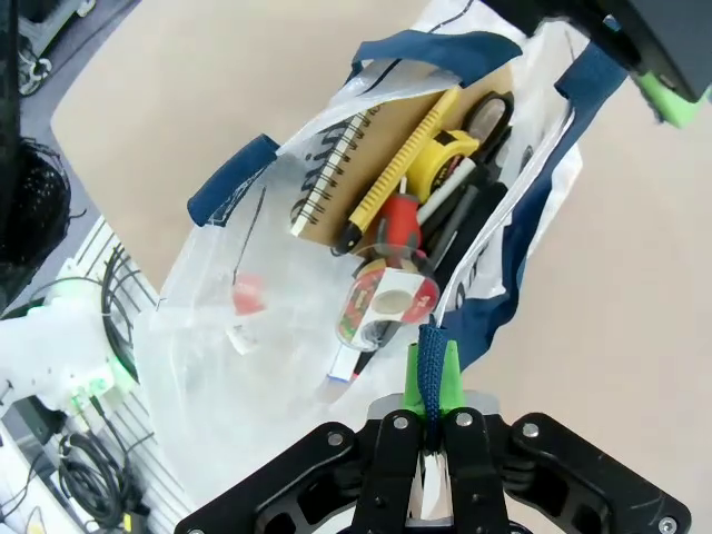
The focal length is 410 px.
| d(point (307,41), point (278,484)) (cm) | 43.7 |
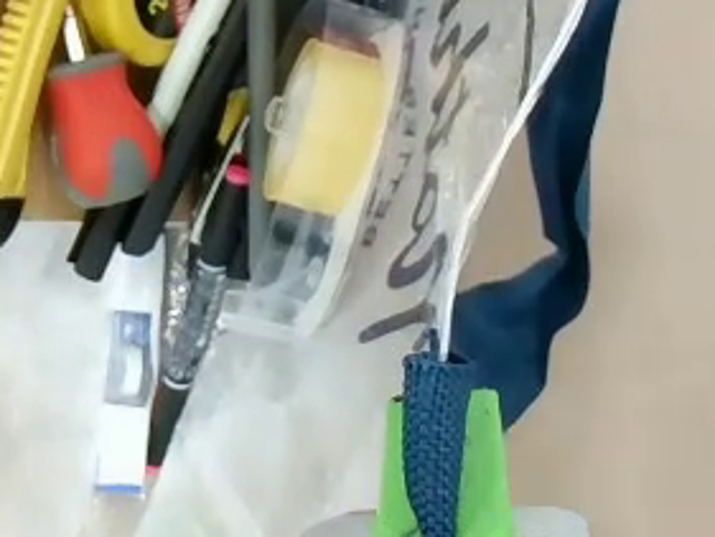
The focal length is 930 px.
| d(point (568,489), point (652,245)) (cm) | 9.8 |
